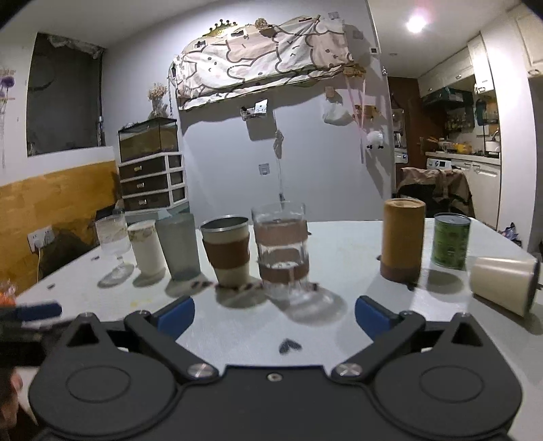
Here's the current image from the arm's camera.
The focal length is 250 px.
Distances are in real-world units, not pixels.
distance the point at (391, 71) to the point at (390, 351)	3.389 meters
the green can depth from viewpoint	0.343 meters
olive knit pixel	no olive knit in this image
